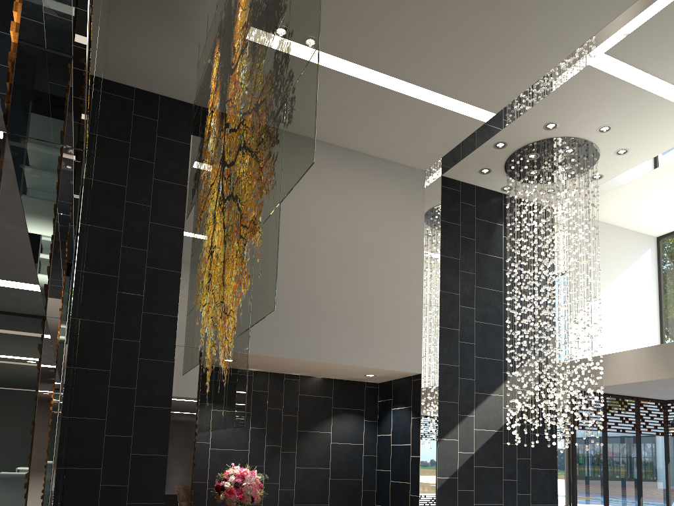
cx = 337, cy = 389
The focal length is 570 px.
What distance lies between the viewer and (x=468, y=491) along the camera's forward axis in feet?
27.7

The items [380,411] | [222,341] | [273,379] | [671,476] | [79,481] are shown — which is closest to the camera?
[222,341]

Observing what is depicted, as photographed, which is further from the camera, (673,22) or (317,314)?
(317,314)

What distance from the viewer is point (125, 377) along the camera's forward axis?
6579 mm

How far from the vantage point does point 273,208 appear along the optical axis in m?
3.02

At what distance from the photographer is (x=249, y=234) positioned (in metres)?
3.45

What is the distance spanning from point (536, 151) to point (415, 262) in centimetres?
226

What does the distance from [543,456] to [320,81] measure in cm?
635

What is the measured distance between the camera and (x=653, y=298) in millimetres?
10612

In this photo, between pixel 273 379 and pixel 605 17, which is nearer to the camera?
pixel 605 17

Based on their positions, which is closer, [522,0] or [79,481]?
[522,0]

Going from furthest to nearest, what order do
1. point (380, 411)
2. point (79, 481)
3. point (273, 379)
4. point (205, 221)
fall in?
point (380, 411), point (273, 379), point (79, 481), point (205, 221)

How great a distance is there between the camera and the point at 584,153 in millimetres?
7736

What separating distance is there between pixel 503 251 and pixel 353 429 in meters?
3.76

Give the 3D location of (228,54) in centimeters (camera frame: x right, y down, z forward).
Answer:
(-88, -270, 458)

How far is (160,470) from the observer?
664cm

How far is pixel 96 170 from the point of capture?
21.9ft

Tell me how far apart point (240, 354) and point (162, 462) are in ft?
12.3

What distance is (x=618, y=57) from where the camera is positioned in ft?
20.2

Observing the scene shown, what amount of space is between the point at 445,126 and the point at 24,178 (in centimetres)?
638

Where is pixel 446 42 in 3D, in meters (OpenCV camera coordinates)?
(1.16, -3.68, 6.03)

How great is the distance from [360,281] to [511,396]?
3.07 meters

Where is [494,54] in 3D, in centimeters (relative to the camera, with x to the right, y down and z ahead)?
(172, -365, 618)
